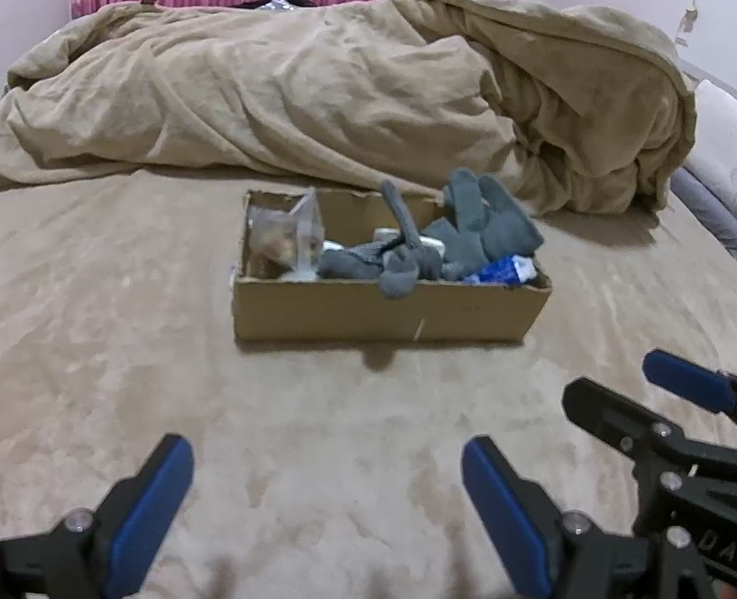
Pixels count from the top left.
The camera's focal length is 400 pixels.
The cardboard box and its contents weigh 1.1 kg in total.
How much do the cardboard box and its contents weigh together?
Together they weigh 1.1 kg.
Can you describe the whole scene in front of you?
A shallow cardboard box sits on a beige, soft-looking bed covering, holding grey gloves, a clear plastic bag and a blue and white item. Behind it lies a large rumpled beige blanket, with something pink visible at the far edge. Black gripper parts with blue pads reach in from the bottom and right.
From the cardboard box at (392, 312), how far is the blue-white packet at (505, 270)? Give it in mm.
93 millimetres
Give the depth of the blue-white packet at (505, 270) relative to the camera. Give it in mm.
290 millimetres
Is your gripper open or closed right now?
It is open.
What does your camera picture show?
An open cardboard box holding grey gloves and a few other small items sits on a beige bed covering, with black and blue gripper parts in the foreground.
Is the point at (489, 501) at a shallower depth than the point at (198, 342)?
Yes
